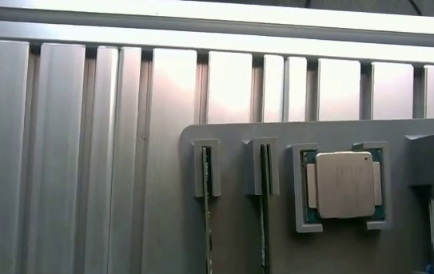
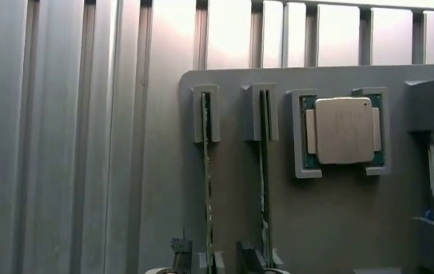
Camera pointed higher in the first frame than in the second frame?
Yes.
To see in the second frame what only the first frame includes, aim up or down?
Up.
